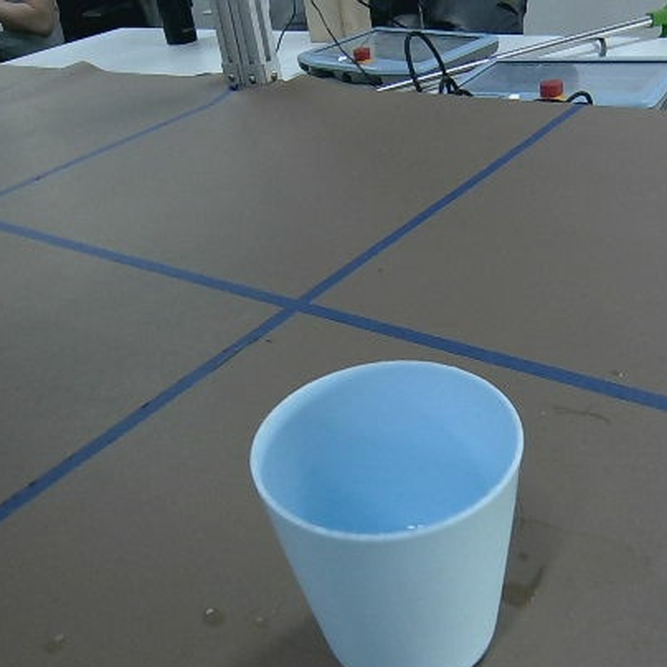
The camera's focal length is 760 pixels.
**Question:** Not the length, the width: how wide is the blue cup?
**Answer:** 2.6 inches

**Question:** In this picture, how far from the camera is the blue cup?
**Answer:** 9.9 inches

**Question:** Whats the length of the blue cup
**Answer:** 3.9 inches

